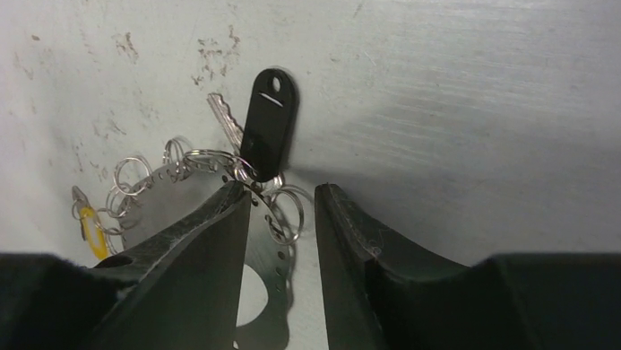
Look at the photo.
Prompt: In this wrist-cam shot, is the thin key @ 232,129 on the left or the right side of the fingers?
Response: Left

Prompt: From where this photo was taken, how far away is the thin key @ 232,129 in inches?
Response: 6.9 in

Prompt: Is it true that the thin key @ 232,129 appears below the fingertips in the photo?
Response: No

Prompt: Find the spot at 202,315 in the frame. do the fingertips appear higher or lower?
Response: Higher

